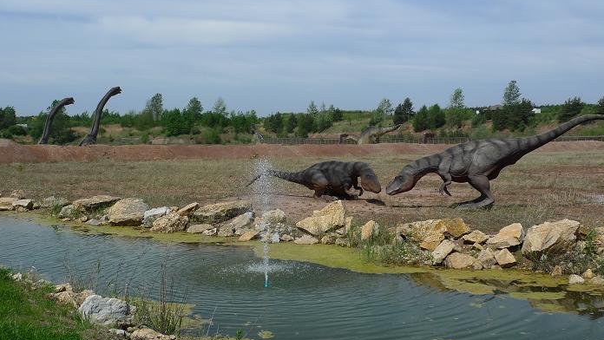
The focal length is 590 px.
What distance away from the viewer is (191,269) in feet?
29.2

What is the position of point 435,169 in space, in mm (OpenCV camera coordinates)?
(2992, -10, 13341)

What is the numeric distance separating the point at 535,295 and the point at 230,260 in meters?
4.53

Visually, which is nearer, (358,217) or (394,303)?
(394,303)

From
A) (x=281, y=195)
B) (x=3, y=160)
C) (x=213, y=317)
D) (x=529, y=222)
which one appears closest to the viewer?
(x=213, y=317)

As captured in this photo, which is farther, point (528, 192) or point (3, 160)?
point (3, 160)

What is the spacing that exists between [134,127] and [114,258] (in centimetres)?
6962

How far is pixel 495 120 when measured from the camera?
73.1 meters

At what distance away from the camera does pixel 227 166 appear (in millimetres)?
29787

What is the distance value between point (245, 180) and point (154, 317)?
15.5 m

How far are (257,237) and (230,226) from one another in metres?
0.75

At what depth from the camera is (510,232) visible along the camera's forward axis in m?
9.27

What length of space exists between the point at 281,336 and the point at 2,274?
3.24 meters

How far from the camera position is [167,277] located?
8.34 meters

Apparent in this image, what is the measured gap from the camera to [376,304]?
280 inches

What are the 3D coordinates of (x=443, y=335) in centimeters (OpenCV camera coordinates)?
(145, 170, 612)

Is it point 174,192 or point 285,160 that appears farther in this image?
point 285,160

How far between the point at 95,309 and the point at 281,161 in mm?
29253

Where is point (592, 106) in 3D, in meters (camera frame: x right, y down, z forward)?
(37.75, -8.30, 77.09)

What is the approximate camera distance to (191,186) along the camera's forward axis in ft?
65.1

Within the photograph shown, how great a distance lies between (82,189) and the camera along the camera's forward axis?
18.7m

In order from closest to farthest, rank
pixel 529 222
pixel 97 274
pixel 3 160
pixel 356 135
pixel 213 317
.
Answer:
1. pixel 213 317
2. pixel 97 274
3. pixel 529 222
4. pixel 3 160
5. pixel 356 135

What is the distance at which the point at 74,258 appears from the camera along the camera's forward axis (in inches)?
375
